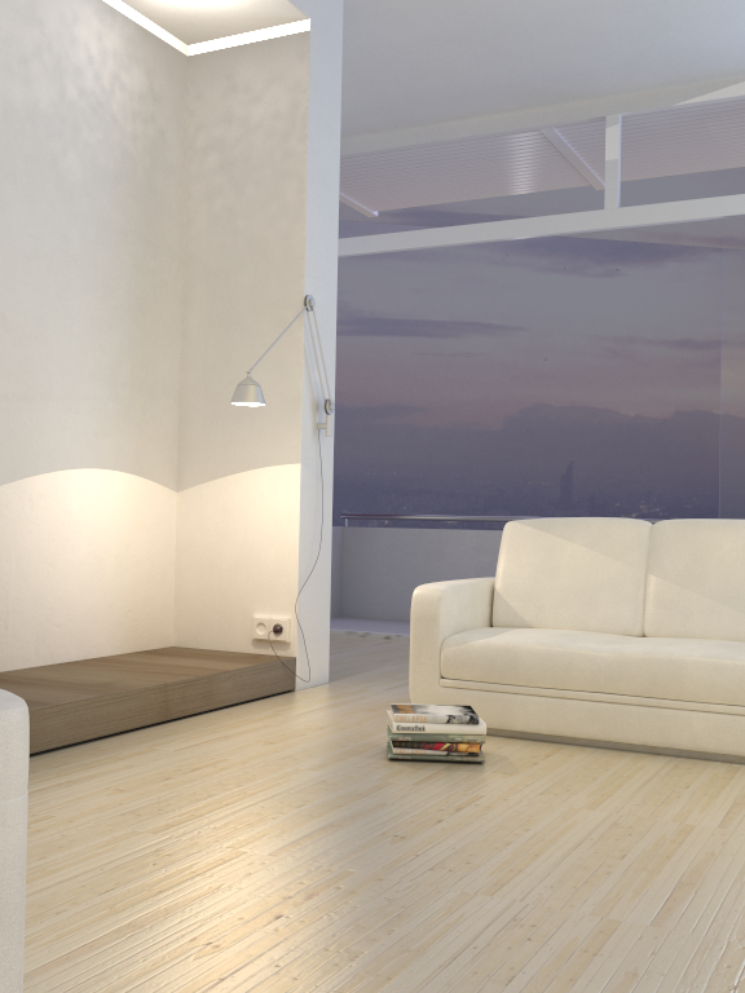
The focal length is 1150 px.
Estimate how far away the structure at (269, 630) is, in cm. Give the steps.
Opposite edges: (251, 630), (292, 630)
Physical span ~ 19.8 cm
Span in pixels = 292 - 251 = 41 px
Depth = focal length * physical span / span in pixels = 1150 * 19.8 / 41 = 555.4 cm
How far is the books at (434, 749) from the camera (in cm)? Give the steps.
Opposite edges: (387, 749), (482, 751)
Physical span ~ 33.2 cm
Span in pixels = sqrt((482 - 387)**2 + (751 - 749)**2) = 95 px
Depth = focal length * physical span / span in pixels = 1150 * 33.2 / 95 = 401.9 cm
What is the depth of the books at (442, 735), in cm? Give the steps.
Opposite edges: (387, 732), (486, 735)
Physical span ~ 34.9 cm
Span in pixels = sqrt((486 - 387)**2 + (735 - 732)**2) = 99 px
Depth = focal length * physical span / span in pixels = 1150 * 34.9 / 99 = 405.4 cm
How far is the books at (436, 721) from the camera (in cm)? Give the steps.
Opposite edges: (387, 720), (486, 723)
Physical span ~ 34.7 cm
Span in pixels = sqrt((486 - 387)**2 + (723 - 720)**2) = 99 px
Depth = focal length * physical span / span in pixels = 1150 * 34.7 / 99 = 403.1 cm
